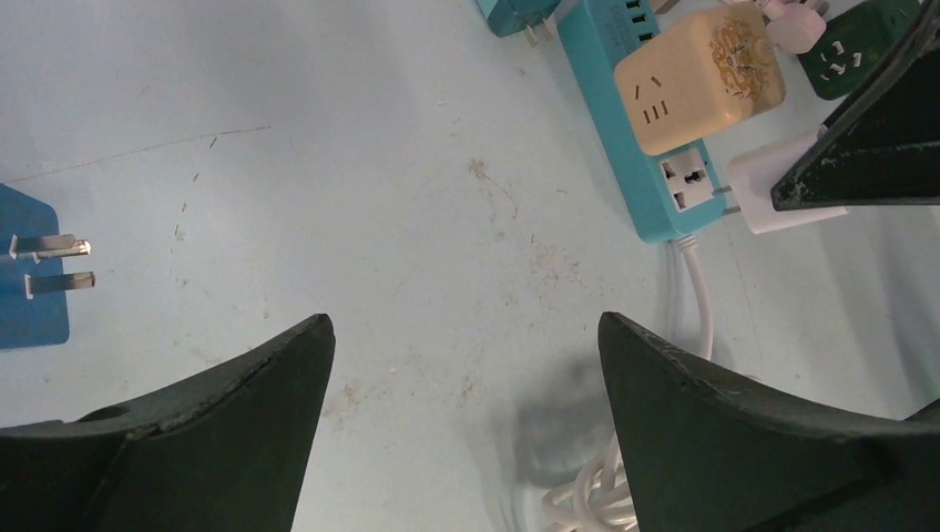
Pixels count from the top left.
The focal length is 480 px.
Quick one, camera's view: which side of the blue power strip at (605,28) is farther from the gripper, right or left?
A. right
B. left
A
If this photo were rotated a quarter turn clockwise, which part would the plug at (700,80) end up in, bottom or top?
A. bottom
B. top
A
